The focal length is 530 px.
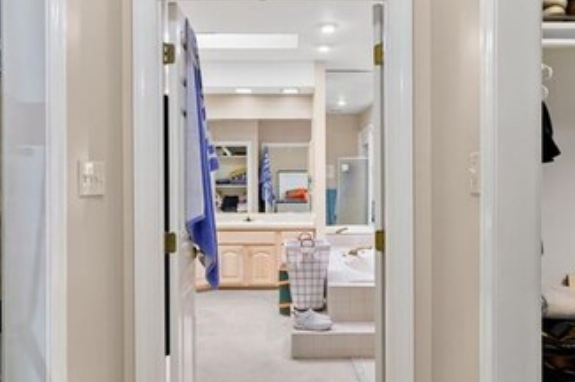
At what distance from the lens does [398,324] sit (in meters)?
2.16

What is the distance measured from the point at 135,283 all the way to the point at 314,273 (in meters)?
2.37

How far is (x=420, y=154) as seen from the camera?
2.16 m

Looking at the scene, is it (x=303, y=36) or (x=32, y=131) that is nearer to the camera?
(x=32, y=131)

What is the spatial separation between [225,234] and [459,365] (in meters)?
4.55

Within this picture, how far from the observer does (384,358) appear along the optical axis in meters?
2.26

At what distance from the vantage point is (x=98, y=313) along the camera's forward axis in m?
1.94

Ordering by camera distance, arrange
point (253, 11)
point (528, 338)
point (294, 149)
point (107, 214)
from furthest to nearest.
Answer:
point (294, 149), point (253, 11), point (107, 214), point (528, 338)

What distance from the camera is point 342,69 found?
19.3ft

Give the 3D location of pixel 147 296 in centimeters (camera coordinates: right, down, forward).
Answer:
(-56, 42, 218)

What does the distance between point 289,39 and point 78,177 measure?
349 centimetres

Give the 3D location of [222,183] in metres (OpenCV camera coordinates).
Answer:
(-0.80, -0.11, 6.61)

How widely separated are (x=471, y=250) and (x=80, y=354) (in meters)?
1.30

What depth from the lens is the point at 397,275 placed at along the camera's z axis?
7.09 ft

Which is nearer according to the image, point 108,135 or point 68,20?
point 68,20

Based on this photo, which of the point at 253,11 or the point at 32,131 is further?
the point at 253,11

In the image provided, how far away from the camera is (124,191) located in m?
2.17

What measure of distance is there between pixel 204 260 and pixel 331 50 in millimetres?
3063

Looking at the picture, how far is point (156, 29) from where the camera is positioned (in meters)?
2.17

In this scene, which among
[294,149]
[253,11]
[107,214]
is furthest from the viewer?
[294,149]

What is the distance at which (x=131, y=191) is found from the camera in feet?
7.12

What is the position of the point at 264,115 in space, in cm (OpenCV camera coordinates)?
(-27, -93, 651)

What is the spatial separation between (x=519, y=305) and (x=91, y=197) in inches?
55.0
